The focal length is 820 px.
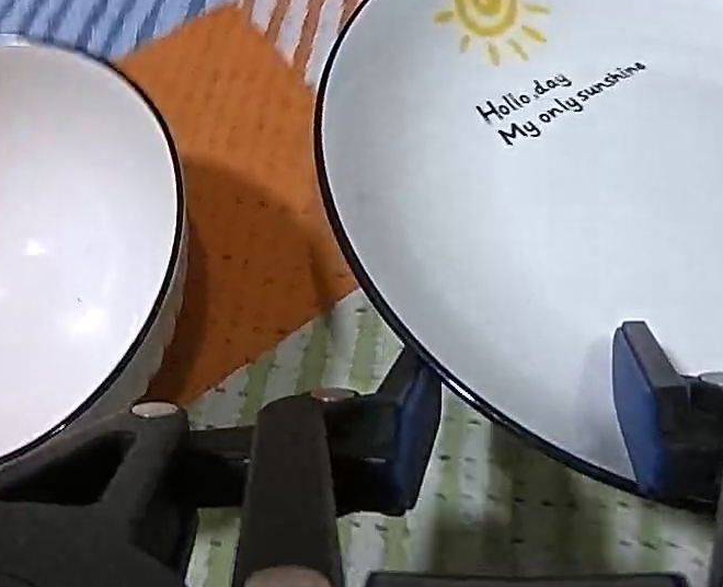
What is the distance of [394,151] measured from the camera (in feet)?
0.59

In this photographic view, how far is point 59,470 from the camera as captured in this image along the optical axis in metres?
0.09

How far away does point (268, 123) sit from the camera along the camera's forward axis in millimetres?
259

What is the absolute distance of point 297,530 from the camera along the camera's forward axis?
7.7 cm

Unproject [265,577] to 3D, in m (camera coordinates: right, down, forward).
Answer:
(-0.009, 0.026, 0.070)

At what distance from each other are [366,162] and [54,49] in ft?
0.29

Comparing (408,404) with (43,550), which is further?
(408,404)

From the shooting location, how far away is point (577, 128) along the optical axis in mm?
193

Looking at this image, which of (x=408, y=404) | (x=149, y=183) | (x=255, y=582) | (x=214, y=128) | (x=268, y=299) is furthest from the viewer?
(x=214, y=128)

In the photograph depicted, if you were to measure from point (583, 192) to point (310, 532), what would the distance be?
0.431 ft

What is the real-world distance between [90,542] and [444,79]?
14.9 centimetres

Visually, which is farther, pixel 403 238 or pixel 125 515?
pixel 403 238

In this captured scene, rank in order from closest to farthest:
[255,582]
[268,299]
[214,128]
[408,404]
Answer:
[255,582] → [408,404] → [268,299] → [214,128]

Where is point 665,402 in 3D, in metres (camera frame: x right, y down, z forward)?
(0.041, 0.016, 0.107)

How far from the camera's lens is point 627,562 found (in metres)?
0.19

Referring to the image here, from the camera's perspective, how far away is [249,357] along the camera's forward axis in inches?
8.63

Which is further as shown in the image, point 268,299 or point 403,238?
point 268,299

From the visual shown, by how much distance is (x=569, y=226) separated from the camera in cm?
18.1

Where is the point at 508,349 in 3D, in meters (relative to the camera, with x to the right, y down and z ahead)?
(0.029, 0.011, 0.161)

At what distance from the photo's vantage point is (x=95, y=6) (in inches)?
11.30

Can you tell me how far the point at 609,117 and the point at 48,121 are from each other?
14.5 centimetres

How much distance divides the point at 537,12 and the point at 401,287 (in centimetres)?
9.3

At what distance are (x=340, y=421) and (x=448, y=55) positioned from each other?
0.390ft
